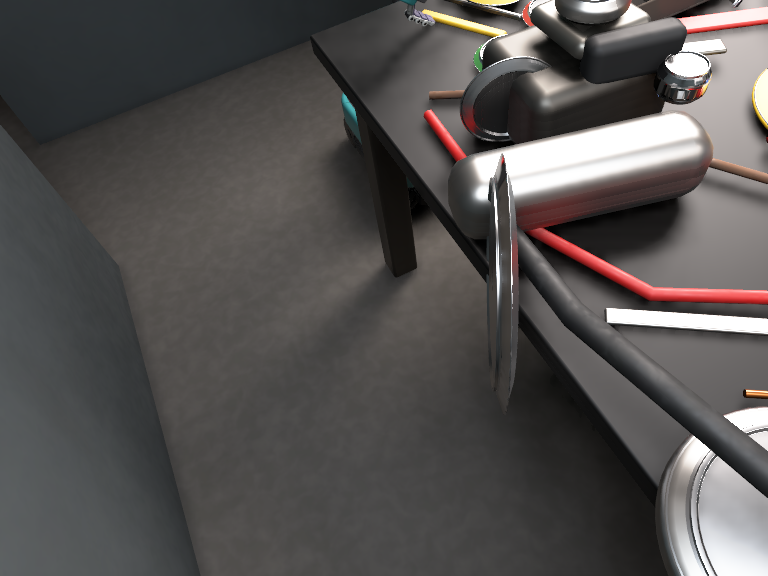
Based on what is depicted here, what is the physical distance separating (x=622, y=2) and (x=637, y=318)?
49.8 centimetres

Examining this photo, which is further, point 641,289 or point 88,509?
point 88,509

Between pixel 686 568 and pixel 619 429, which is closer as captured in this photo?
pixel 686 568

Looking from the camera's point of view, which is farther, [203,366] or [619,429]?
[203,366]

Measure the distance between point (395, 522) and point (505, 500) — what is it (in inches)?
11.80

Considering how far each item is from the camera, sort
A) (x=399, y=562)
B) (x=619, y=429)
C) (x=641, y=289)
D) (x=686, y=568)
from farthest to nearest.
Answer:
(x=399, y=562)
(x=641, y=289)
(x=619, y=429)
(x=686, y=568)

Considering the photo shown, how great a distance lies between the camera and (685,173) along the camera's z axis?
2.925 ft

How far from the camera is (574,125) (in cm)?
98.7

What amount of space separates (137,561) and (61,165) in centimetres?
196.5

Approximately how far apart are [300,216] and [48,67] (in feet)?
4.241

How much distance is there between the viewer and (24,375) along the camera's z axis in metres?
1.113

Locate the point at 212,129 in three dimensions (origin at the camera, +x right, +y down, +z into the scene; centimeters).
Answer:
(-76.2, -70.4, 257.1)

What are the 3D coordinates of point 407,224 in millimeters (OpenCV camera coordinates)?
(73, -198, 1801)

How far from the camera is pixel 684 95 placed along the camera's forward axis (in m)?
0.911

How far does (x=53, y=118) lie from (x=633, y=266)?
2624mm

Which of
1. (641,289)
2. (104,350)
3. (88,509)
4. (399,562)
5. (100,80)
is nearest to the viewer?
(641,289)

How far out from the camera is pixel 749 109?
107.1cm

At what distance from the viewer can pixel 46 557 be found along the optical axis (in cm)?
91.6

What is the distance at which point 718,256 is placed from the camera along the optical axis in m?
0.902

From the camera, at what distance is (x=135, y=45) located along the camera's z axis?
2.525 metres

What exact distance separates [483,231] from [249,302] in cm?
127.0

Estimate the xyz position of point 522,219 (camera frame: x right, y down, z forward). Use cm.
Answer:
(21.7, -10.7, 90.6)

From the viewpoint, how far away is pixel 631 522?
4.855 feet
